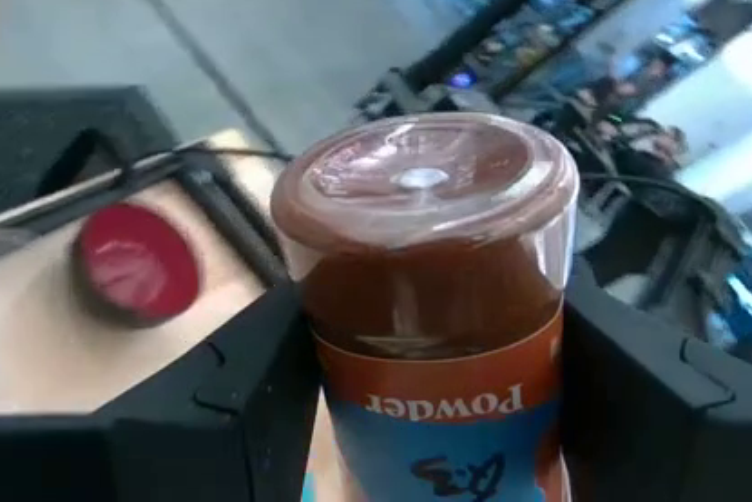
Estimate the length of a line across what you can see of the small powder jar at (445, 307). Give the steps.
Physical size: about 3.6 cm
Opposite edges: (305, 307), (562, 307)
Size in pixels = 562 - 305 = 257 px
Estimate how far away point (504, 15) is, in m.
1.006
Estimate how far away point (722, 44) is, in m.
4.178
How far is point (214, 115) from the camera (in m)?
2.376
